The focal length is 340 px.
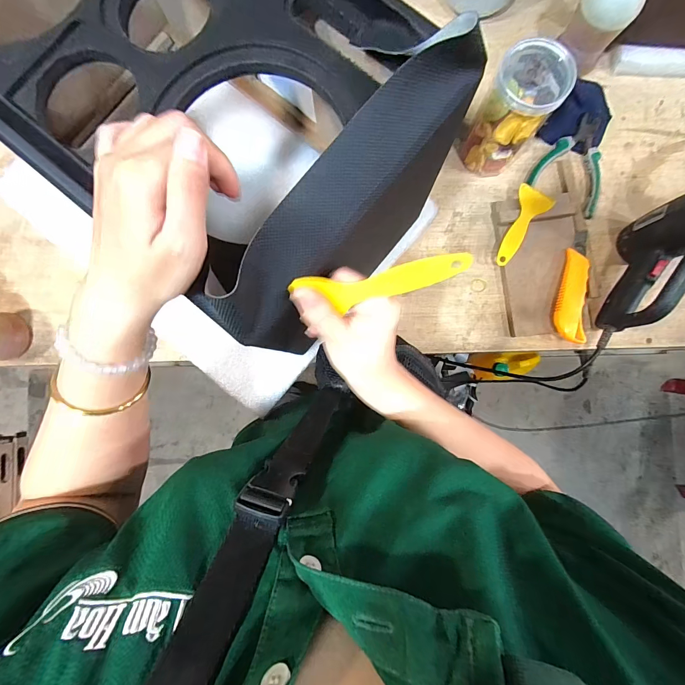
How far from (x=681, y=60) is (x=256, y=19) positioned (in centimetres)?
65.3

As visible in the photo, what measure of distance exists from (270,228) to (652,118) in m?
0.690

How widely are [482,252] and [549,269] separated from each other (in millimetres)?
100

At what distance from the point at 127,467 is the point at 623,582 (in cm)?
34.1

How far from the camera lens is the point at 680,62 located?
0.522 metres

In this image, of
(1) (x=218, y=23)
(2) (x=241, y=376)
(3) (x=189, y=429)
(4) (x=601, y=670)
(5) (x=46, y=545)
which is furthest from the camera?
(3) (x=189, y=429)

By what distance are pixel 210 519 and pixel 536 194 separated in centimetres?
56.7

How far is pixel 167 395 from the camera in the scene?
1314 mm

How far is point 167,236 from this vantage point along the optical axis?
18.3cm

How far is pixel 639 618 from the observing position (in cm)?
16.0

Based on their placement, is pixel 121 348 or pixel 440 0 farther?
pixel 440 0

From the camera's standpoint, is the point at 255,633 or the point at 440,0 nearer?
the point at 255,633

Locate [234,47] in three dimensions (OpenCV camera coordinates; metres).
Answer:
(-0.087, -0.239, 0.279)

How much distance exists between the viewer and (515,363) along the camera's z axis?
1075 mm

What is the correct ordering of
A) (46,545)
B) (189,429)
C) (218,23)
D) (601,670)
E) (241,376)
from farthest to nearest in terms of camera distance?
(189,429), (241,376), (218,23), (46,545), (601,670)

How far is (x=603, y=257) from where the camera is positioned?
533mm

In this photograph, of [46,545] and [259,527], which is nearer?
[259,527]

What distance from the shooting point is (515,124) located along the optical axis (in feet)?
1.409

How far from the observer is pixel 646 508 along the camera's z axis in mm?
1366

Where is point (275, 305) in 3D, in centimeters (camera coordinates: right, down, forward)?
(-4.6, -2.5, 23.3)

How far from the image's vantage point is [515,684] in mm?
115

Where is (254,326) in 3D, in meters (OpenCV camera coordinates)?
(-0.060, -0.011, 0.234)

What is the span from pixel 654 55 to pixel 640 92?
4.7cm
